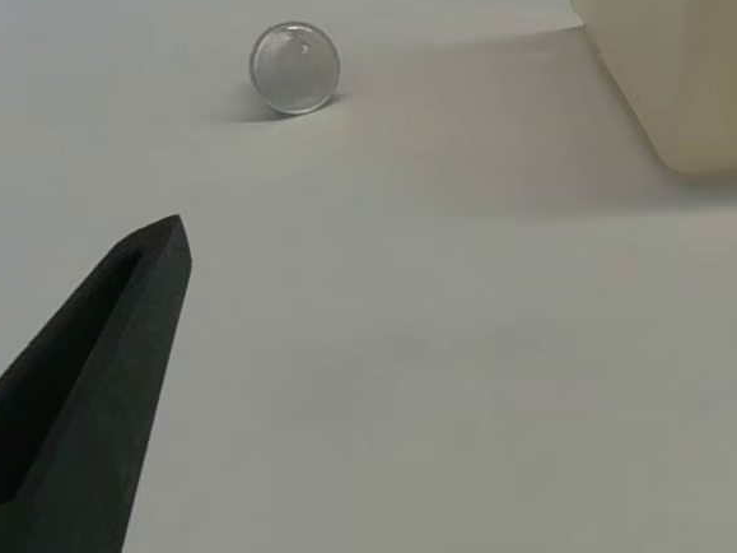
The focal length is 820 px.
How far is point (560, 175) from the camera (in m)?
0.297
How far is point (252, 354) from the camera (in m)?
0.241
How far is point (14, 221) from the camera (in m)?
0.297
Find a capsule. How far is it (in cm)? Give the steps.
Pixel: (295, 68)
Edges: (294, 22), (294, 116)
Size in the image = 116 − 22 = 94 px
Physical size ≈ 3.7 cm
Depth = focal length × physical size / size in the image = 820 × 3.7 / 94 = 32.3 cm
